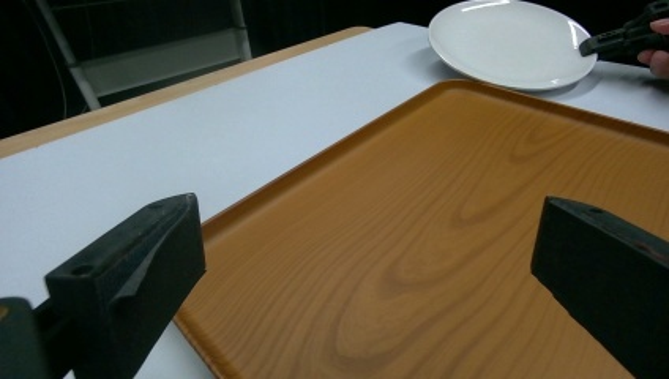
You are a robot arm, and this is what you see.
> Identify the one closer to the camera: the tray at column 442, row 229 or the surface at column 491, row 172. Answer in a sentence.
The tray at column 442, row 229 is nearer.
> How far is the surface at column 535, row 231 from where the picture was taken? A rough figure will do. Tell me briefly.
Depth: 0.23 m.
> Distance of the tray at column 442, row 229 relative to the plate at column 512, row 41? A rough figure will do. Answer in a sentence.
I get 0.36 m.
> Tell me the distance from the viewpoint to the surface at column 87, row 218. A rough figure will do. Tell me briefly.
Approximately 0.26 m.
> Determine whether the surface at column 415, row 90 is positioned at a distance of less than 0.24 m from the camera. Answer yes or no.
no
> Kindly provide the distance between the surface at column 403, row 277 and the surface at column 491, row 172. A rough figure will do. Answer in a sentence.
It's about 0.13 m.
> From this vantage point, how far off is the surface at column 26, row 21? A rough figure will do. Tell me briefly.
1.26 m from the camera.
> Report the point-to-point distance between the surface at column 26, row 21 and the surface at column 415, row 90. A rough figure will do. Tell me briefly.
Roughly 1.59 m.
